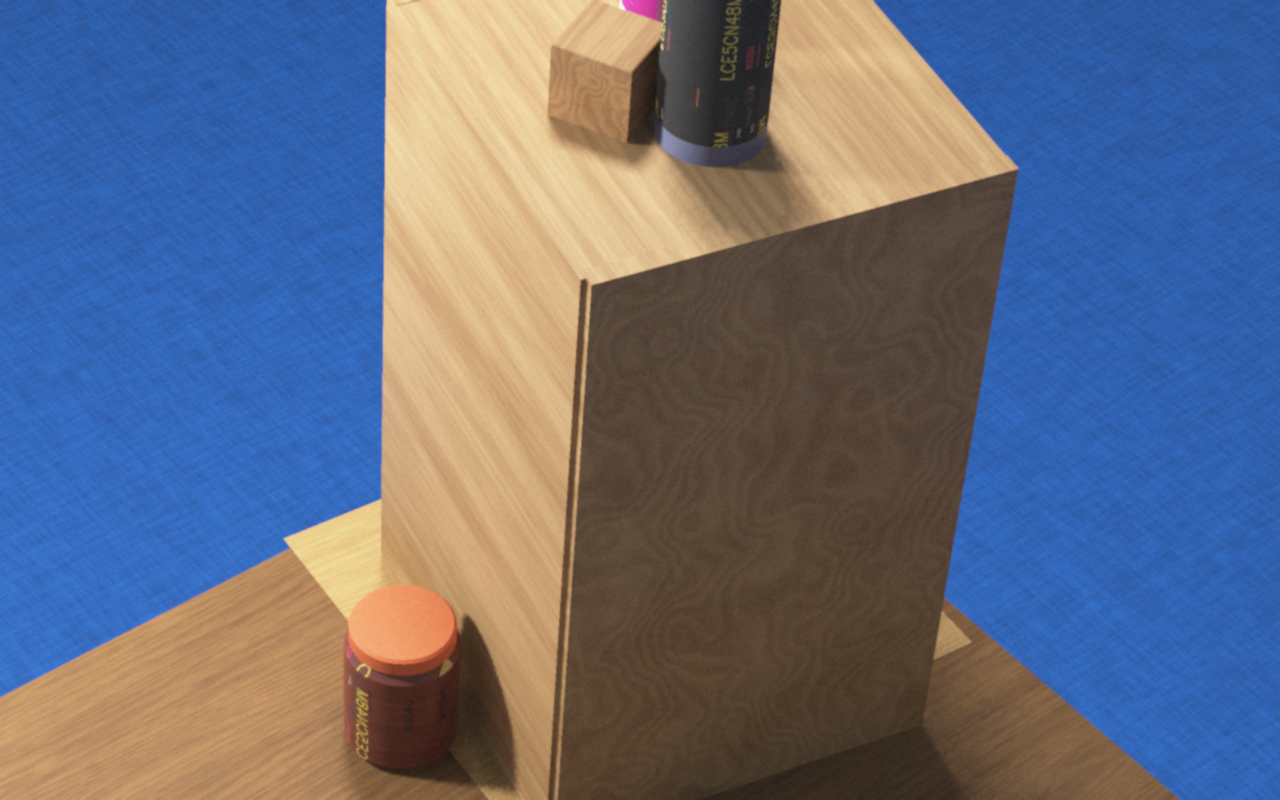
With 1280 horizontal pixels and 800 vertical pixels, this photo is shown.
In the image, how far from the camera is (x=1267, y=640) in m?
3.64

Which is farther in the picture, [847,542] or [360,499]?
[360,499]

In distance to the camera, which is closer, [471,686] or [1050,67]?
[471,686]

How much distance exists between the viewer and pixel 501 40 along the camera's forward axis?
6.838ft

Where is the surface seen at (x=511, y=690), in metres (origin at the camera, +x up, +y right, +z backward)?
(-0.191, -0.084, -2.243)

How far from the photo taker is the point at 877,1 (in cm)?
444.2

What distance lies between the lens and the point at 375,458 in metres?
3.76

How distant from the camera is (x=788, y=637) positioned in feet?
7.29

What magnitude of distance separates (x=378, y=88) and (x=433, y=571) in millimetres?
1987

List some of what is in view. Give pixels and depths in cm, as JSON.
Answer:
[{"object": "jar", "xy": [401, 677], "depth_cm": 223.8}]

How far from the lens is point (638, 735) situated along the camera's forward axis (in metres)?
2.22

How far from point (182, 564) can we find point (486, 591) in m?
1.45

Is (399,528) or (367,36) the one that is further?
(367,36)

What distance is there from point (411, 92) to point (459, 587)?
363 mm

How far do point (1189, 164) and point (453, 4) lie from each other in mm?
2268

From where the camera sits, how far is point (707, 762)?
2.27 metres

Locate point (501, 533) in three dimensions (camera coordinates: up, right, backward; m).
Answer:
(-0.085, -0.088, -2.176)

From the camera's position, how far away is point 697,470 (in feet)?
6.79
